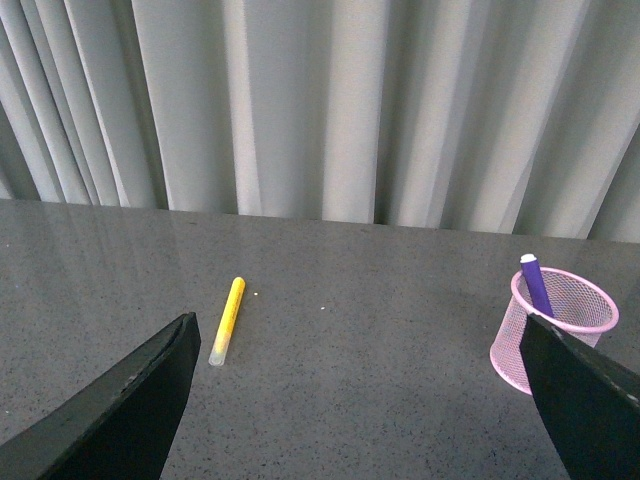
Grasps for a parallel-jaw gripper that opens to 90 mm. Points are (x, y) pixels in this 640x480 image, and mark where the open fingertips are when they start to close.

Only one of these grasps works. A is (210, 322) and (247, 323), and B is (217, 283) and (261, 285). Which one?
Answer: A

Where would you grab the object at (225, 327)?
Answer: [[214, 318], [245, 320]]

